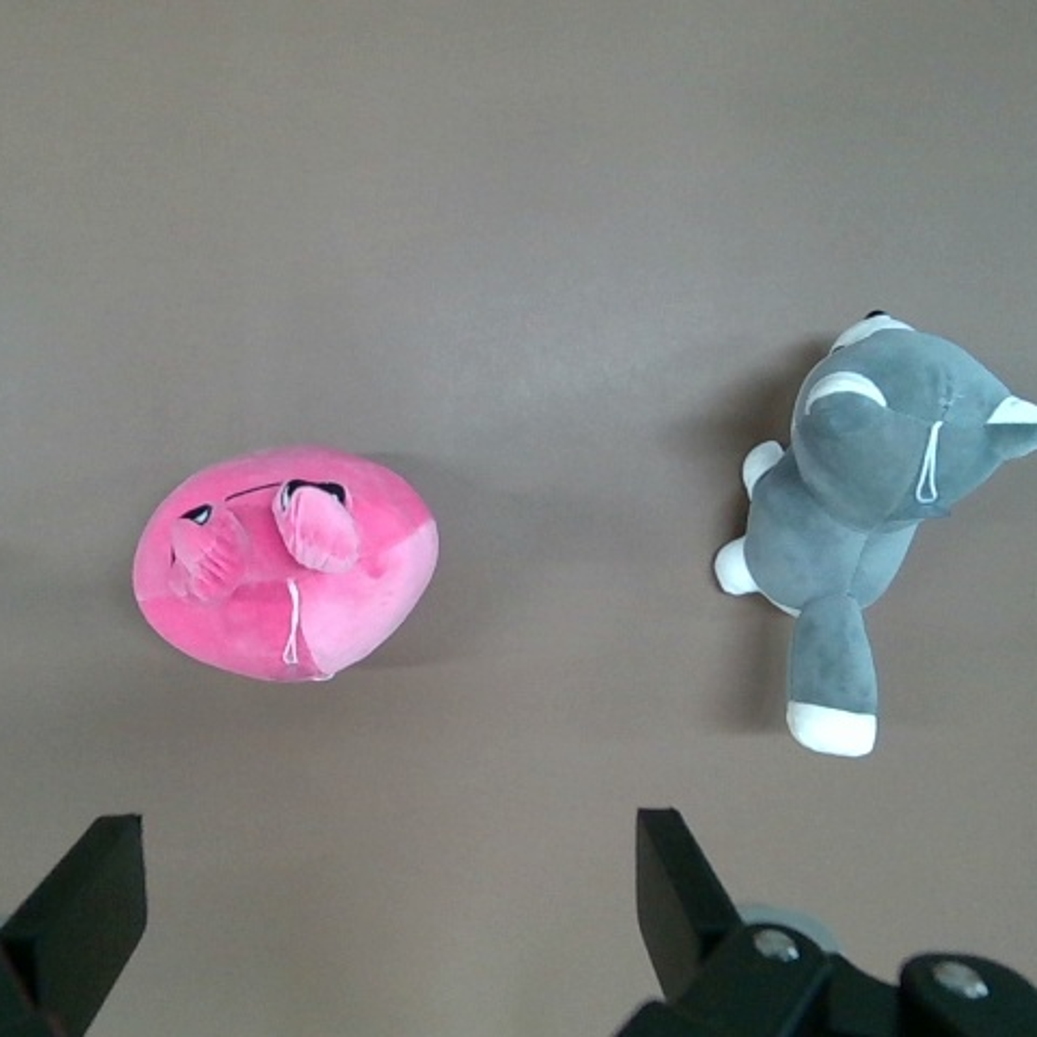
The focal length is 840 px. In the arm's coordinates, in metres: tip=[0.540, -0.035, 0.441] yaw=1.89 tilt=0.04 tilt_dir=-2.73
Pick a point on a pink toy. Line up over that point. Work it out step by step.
Pink toy: pixel (284, 560)
Where the gripper would land: (426, 573)
Gap right in the image ~ -0.074 m
Gap up in the image ~ 0.018 m
Image right, in the arm's axes = (cos(yaw), sin(yaw)) = (cos(1.89), sin(1.89)) = (-0.314, 0.949)
Image up, in the arm's axes = (-sin(yaw), cos(yaw)) = (-0.949, -0.314)
Move = gap right * image right + gap up * image up = -0.074 * (-0.314, 0.949) + 0.018 * (-0.949, -0.314) = (0.006, -0.076) m
Target = tip + move = (0.540, -0.035) + (0.006, -0.076) = (0.546, -0.111) m
Distance to move = sqrt(0.006**2 + (-0.076)**2) = 0.076 m
Lined up already (within 0.02 m)? 0.076 >= 0.02, so no
